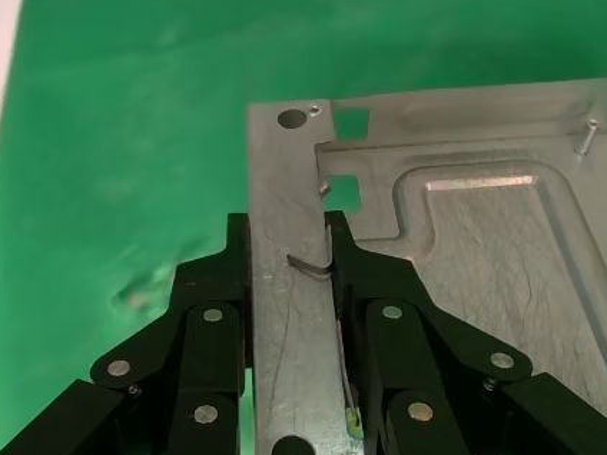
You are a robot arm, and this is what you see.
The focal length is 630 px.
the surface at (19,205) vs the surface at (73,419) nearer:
surface at (73,419)
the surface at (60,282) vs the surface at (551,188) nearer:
surface at (551,188)
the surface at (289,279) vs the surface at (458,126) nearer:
surface at (289,279)
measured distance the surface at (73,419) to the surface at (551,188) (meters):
0.16
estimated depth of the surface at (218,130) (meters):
0.25
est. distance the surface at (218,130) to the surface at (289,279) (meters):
0.12
